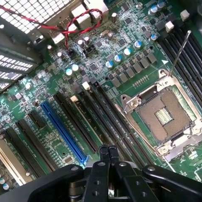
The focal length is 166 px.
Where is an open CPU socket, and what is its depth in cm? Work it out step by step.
Pixel: (165, 116)
Opposite edges: (145, 89), (185, 151)
Apparent size = √((185 - 145)² + (151 - 89)²) = 74 px
Physical size ≈ 9.5 cm
Distance from the camera = focal length × physical size / apparent size = 166 × 9.5 / 74 = 21.3 cm
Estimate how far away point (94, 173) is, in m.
0.095
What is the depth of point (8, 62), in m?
0.155
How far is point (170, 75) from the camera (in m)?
0.197
